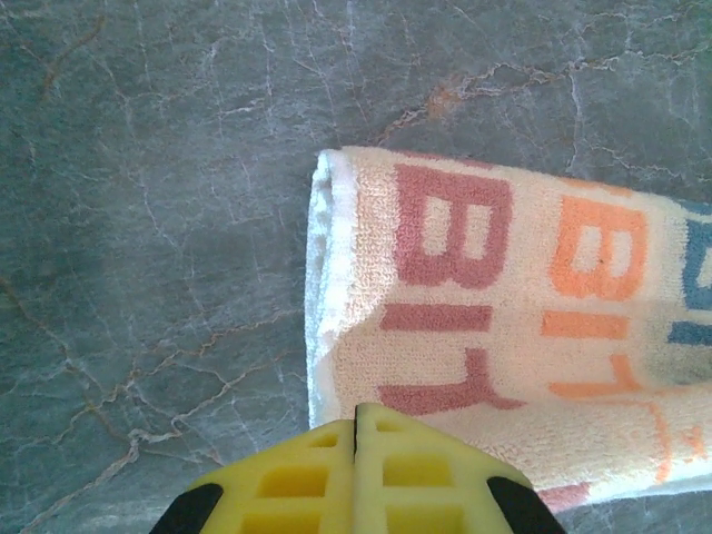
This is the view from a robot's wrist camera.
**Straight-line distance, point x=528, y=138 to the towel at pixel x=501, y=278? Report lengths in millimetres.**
65

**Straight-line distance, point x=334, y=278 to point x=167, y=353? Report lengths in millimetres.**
57

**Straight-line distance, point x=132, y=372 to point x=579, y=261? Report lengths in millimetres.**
150

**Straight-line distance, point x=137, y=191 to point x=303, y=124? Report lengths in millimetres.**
56

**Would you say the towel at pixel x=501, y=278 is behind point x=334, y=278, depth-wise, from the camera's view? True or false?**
true

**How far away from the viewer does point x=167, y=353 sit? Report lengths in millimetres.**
132

